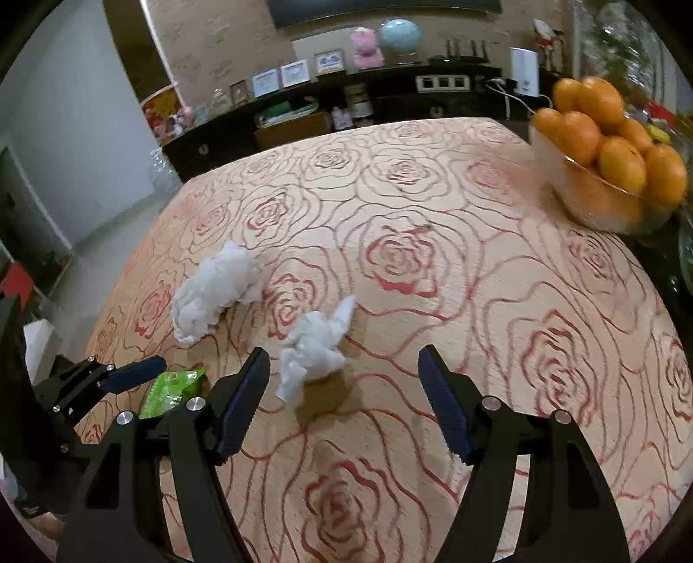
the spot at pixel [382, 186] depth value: 0.273 m.
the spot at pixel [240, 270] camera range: 0.179 m.
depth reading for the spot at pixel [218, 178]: 0.431 m.
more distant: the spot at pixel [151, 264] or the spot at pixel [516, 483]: The spot at pixel [151, 264].
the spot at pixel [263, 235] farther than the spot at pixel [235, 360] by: 0.089 m.
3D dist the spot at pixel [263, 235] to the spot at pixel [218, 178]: 0.271 m.
